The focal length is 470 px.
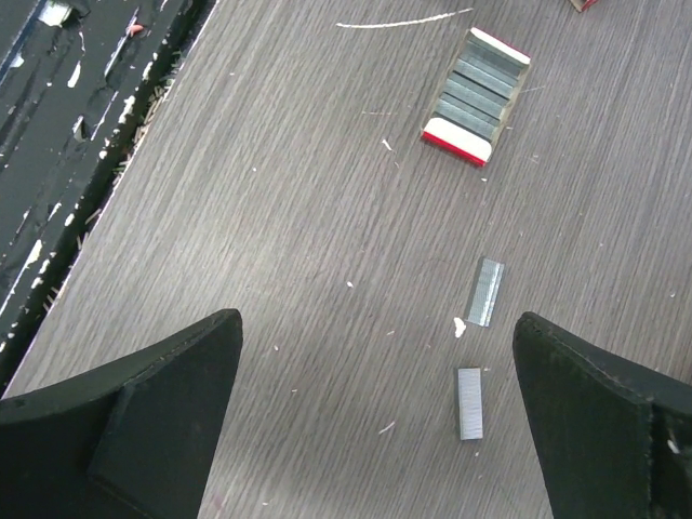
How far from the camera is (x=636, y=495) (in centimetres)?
7.4

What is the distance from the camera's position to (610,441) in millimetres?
82

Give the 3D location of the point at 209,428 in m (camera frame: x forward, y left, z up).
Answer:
(0.127, 0.036, -0.045)

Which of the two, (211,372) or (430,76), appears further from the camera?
(430,76)

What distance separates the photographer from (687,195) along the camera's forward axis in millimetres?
265

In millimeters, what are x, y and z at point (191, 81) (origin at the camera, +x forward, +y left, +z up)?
(252, 80, 93)

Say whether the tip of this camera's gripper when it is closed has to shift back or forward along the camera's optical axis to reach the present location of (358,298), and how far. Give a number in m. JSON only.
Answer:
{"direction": "forward", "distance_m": 0.097}

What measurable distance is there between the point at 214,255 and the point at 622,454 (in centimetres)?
20.5

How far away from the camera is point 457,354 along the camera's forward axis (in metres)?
0.247

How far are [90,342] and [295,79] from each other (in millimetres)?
170

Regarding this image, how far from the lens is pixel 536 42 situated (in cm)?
26.8

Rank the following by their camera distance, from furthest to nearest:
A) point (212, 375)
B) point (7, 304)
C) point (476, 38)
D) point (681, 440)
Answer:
point (476, 38), point (7, 304), point (212, 375), point (681, 440)

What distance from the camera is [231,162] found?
249mm

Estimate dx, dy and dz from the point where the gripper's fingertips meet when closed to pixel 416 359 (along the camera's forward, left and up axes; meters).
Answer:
(0.096, -0.029, -0.033)

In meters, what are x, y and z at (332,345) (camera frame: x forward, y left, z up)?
(0.243, 0.006, -0.045)

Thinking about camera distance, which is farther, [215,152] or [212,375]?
[215,152]

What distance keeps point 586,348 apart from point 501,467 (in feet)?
0.553

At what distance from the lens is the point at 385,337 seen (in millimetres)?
245

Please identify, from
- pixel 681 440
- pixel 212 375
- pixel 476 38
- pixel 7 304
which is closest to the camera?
pixel 681 440

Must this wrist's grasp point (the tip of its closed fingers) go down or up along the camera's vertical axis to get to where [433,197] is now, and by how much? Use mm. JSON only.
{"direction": "up", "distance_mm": 54}

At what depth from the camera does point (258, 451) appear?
23.6 cm

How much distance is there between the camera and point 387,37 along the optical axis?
10.32 inches

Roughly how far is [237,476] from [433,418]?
103mm

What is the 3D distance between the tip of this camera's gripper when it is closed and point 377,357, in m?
0.100

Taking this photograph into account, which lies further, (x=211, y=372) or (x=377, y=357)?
(x=377, y=357)

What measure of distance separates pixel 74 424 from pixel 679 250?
0.305 metres

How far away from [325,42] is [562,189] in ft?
0.514
